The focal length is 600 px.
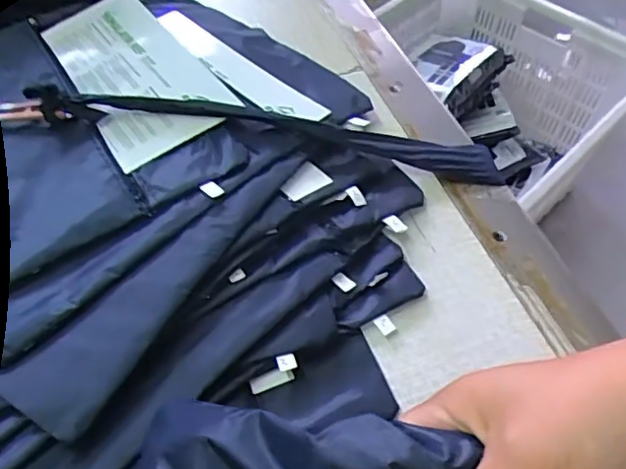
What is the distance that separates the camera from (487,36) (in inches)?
66.54

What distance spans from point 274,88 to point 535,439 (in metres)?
0.373

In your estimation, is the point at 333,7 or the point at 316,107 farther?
the point at 333,7

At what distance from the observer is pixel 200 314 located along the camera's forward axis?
0.388 meters

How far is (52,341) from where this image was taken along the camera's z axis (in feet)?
1.202

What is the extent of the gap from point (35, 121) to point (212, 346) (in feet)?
0.817

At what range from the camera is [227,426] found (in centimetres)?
26.1

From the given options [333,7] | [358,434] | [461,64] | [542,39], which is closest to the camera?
[358,434]

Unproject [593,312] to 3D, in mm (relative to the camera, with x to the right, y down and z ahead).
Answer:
(193, 54, 410)

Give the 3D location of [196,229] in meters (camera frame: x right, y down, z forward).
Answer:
(-0.079, -0.004, 0.407)

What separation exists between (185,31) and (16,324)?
0.983ft

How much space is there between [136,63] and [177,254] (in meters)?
0.205

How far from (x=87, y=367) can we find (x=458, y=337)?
0.235 meters

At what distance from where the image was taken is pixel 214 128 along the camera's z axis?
1.506 feet

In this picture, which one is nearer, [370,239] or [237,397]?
[237,397]

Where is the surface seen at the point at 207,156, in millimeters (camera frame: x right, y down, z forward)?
(-79, -58, 446)

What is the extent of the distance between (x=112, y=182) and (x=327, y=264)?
16.7cm

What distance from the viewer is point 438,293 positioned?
417 mm

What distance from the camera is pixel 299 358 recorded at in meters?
0.381

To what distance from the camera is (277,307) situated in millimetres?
392

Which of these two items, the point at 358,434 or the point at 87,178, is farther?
the point at 87,178

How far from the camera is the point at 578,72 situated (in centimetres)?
163.0

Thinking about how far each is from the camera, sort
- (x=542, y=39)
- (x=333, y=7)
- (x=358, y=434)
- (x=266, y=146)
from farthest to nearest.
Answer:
(x=542, y=39) → (x=333, y=7) → (x=266, y=146) → (x=358, y=434)
